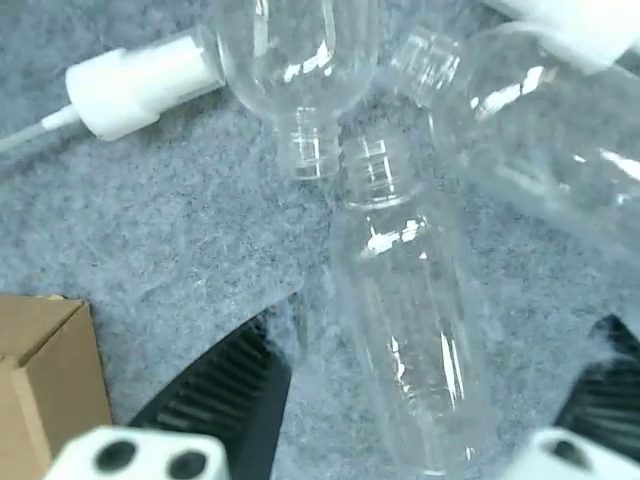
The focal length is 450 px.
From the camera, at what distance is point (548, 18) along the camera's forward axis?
0.118 m

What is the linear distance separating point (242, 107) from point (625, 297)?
0.151 m

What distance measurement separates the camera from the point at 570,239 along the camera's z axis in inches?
6.18

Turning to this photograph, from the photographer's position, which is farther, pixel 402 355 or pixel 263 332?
pixel 402 355

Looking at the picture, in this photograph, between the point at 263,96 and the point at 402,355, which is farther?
the point at 402,355

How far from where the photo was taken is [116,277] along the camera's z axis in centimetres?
17.4

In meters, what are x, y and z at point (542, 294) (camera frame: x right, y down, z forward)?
(0.082, 0.020, 0.166)

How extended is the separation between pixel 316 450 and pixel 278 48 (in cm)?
16.6

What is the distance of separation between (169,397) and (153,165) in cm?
9.1

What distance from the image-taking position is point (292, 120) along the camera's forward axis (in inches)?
5.77

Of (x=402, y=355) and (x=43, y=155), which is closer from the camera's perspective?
(x=43, y=155)

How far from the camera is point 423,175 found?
151mm

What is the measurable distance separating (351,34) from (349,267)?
0.078 meters

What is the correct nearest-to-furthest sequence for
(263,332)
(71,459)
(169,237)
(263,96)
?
1. (71,459)
2. (263,332)
3. (263,96)
4. (169,237)

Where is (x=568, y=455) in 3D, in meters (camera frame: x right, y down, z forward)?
(0.039, 0.034, 0.070)

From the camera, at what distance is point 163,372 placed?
0.626ft

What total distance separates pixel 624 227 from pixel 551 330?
0.149 ft

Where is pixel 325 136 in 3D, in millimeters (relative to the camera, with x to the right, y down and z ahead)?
(2, -34, 148)

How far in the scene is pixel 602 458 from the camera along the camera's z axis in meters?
0.066

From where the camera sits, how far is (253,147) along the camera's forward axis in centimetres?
15.1

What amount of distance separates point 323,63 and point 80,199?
0.322 feet

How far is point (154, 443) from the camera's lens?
76 mm

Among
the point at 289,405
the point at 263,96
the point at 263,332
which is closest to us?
the point at 263,332
